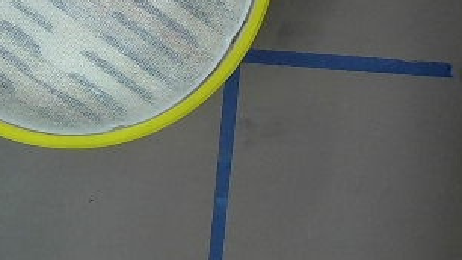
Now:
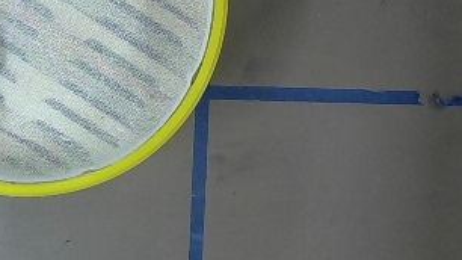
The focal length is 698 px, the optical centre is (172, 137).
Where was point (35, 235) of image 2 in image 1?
[58, 192]
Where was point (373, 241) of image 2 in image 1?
[397, 212]
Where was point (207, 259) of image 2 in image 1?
[230, 224]
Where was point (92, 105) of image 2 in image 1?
[128, 59]
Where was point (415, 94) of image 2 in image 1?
[448, 66]
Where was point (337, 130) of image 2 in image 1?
[367, 100]
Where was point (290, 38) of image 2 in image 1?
[325, 4]
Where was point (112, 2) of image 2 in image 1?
out of view
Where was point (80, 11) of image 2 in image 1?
out of view
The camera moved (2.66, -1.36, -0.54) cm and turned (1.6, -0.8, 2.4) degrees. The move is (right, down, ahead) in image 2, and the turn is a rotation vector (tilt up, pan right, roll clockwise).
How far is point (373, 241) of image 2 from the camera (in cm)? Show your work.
In image 1: (397, 212)
Lens distortion: small
Corrected for the turn = (397, 212) rotated by (-1.6, 0.8, -2.4) degrees = (412, 222)
Parallax in x = 412 - 373 = 39 px
Pixels from centre = 412 - 172 = 240 px
Depth = (focal length * move right - pixels from centre * move ahead) / parallax = (698 * 2.66 - 240 * (-0.54)) / 39 = (1856.68 - (-129.6)) / 39 = 1986.28 / 39 = 50.9 cm
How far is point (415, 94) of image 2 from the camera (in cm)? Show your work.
In image 1: (448, 66)
Lens distortion: small
Corrected for the turn = (448, 66) rotated by (-1.6, 0.8, -2.4) degrees = (456, 74)
Parallax in x = 456 - 415 = 41 px
Pixels from centre = 456 - 172 = 284 px
Depth = (focal length * move right - pixels from centre * move ahead) / parallax = (698 * 2.66 - 284 * (-0.54)) / 41 = (1856.68 - (-153.36)) / 41 = 2010.04 / 41 = 49.0 cm
